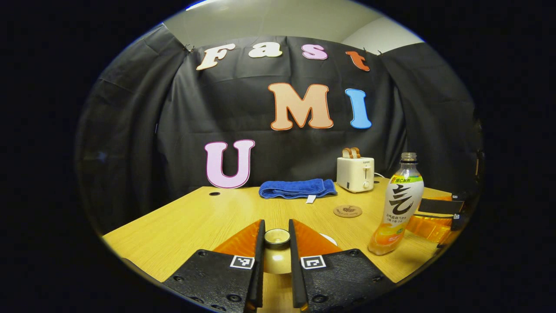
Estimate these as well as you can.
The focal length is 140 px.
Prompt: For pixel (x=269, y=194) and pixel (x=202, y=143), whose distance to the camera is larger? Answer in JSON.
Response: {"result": "pixel (x=202, y=143)"}

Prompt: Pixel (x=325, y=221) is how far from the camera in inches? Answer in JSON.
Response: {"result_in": 12.1}

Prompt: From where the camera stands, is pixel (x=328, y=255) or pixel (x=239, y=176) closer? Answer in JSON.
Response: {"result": "pixel (x=328, y=255)"}

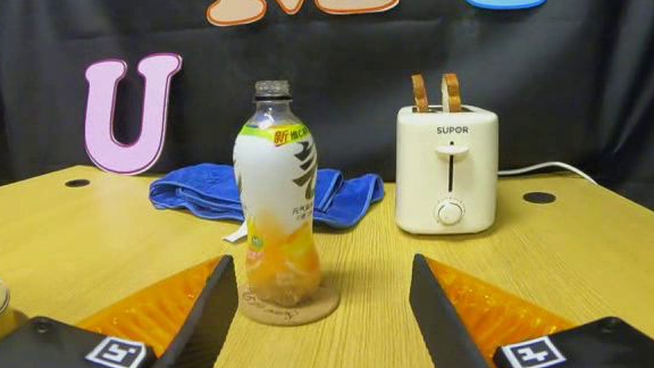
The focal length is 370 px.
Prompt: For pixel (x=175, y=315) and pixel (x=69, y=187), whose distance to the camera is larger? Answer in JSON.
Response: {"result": "pixel (x=69, y=187)"}

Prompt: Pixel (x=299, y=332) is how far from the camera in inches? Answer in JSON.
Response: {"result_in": 11.8}

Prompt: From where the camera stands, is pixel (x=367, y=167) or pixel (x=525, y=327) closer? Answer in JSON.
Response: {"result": "pixel (x=525, y=327)"}

